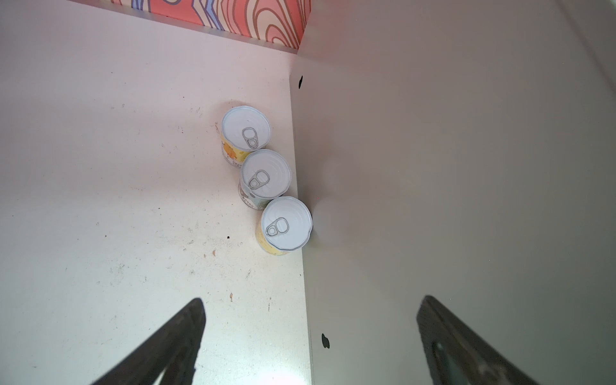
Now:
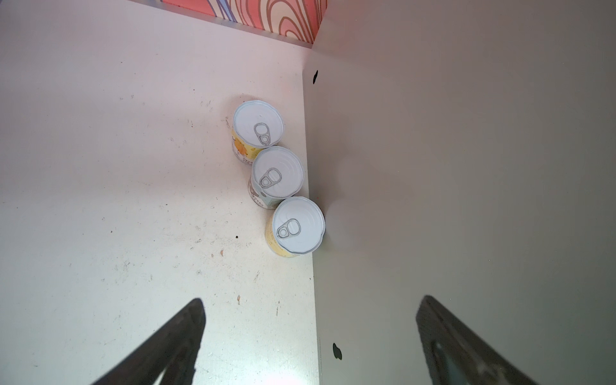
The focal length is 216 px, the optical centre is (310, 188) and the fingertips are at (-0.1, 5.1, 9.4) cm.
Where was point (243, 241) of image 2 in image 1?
[235, 241]
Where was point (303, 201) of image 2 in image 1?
[290, 200]
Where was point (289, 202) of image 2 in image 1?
[277, 202]
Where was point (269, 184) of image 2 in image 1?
[258, 185]
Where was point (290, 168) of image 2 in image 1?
[277, 170]
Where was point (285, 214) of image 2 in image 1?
[273, 214]
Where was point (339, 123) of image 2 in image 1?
[323, 126]
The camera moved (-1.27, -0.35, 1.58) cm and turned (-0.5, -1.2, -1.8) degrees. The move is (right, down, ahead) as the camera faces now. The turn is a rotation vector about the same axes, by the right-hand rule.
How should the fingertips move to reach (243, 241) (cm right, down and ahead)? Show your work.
In image 1: (235, 241)
Lens distortion: small
Without the rotation = (235, 241) rotated by (0.5, 1.2, 1.8) degrees = (239, 236)
Parallax in y = 236 − 241 = -5 px, too small to triangulate
Estimated depth ≈ 31.9 cm
Right of the camera ≈ -9.8 cm
Down from the camera ≈ 7.4 cm
From the fingertips = (right, down, depth) − fingertips = (-9.8, 7.4, 31.9) − (-0.1, 5.1, 9.4) = (-9.7, 2.3, 22.5) cm
Between the fingers? no
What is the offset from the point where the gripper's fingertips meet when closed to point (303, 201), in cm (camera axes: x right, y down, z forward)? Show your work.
In image 1: (290, 200)
Lens distortion: small
Without the rotation = (290, 200) rotated by (0.5, 1.2, 1.8) degrees = (294, 198)
Parallax in x = 294 − 303 = -9 px, too small to triangulate
Estimated depth ≈ 30.4 cm
Right of the camera ≈ -0.9 cm
Down from the camera ≈ 1.7 cm
From the fingertips = (right, down, depth) − fingertips = (-0.9, 1.7, 30.4) − (-0.1, 5.1, 9.4) = (-0.8, -3.4, 21.0) cm
Between the fingers? no
